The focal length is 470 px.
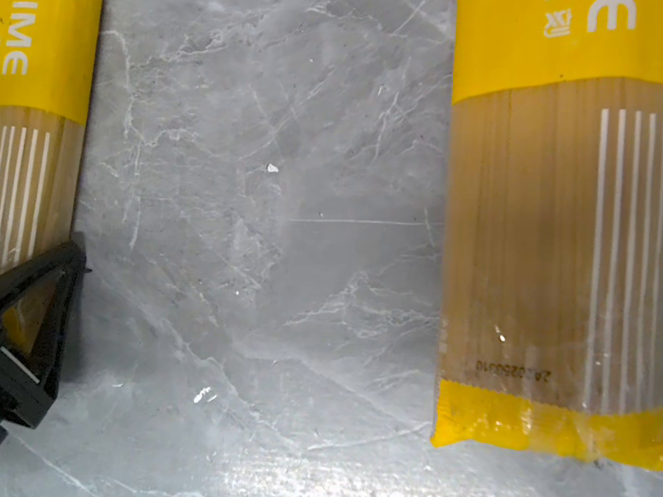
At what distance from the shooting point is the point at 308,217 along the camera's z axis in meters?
0.23

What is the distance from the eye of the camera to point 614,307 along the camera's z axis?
15.6 centimetres

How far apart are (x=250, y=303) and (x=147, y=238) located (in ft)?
0.24

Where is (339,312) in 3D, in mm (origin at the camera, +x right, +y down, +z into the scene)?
(5, 29, 220)

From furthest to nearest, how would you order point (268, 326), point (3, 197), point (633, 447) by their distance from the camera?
point (3, 197) → point (268, 326) → point (633, 447)

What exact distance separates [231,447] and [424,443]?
3.80 inches

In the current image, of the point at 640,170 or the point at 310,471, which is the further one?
the point at 310,471

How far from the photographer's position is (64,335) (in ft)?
0.85

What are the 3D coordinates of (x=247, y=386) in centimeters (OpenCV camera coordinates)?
(-4.1, 6.5, 23.3)

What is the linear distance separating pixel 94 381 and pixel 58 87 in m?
0.15

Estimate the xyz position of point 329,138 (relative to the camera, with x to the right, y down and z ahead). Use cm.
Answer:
(0.0, -4.9, 22.9)

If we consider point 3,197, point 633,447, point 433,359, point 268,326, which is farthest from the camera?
point 3,197

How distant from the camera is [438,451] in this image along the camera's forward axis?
0.652 ft

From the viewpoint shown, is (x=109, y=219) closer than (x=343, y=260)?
No

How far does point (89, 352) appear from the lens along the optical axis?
0.881 feet

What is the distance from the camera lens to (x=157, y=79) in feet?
0.88

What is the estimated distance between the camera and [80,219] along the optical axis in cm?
28.0

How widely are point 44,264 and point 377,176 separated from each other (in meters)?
0.17

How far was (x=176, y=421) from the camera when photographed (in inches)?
9.65

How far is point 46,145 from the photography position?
0.848ft

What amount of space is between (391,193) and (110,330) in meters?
0.17

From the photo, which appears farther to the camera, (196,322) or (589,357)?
(196,322)

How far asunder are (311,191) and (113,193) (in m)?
0.12
